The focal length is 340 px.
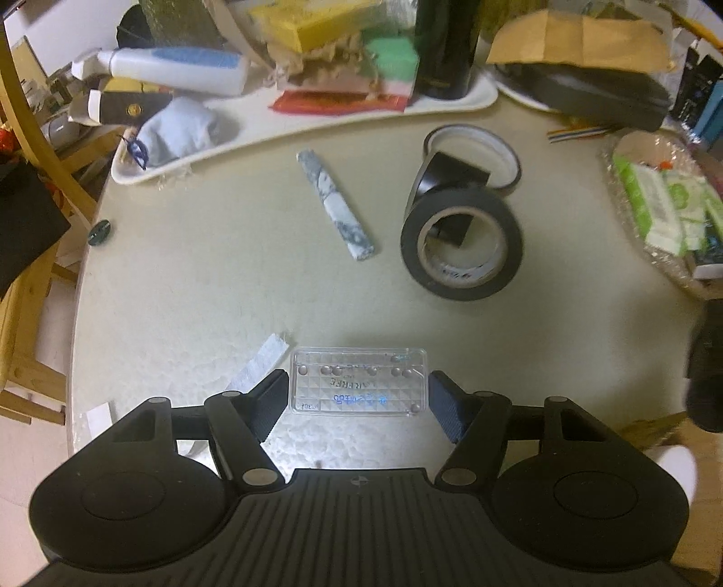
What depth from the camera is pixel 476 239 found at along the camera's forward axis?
0.768ft

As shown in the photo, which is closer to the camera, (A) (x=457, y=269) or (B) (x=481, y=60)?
(A) (x=457, y=269)

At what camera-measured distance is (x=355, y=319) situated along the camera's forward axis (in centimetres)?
21.3

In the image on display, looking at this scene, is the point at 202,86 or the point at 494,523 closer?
the point at 494,523

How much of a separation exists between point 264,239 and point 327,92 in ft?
0.61

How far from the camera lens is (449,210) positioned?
17.3 cm

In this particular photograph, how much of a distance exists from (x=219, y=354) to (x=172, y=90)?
30.1cm

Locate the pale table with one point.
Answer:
[180, 279]

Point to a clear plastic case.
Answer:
(357, 376)

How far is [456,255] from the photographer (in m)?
0.23

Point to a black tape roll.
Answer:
[460, 244]

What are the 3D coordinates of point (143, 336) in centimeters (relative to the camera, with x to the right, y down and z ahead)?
(-16.1, 2.7, 21.4)

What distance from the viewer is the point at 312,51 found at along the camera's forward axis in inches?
8.89

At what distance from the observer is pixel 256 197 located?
0.842ft

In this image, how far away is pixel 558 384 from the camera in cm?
19.0

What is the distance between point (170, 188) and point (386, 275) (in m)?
0.22

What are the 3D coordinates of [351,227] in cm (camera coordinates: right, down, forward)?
(-0.5, -5.1, 22.9)

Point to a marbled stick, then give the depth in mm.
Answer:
(337, 203), 238 mm

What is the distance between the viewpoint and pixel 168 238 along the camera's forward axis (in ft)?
0.81

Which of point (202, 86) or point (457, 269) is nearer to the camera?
point (457, 269)

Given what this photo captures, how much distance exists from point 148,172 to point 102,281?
0.11m
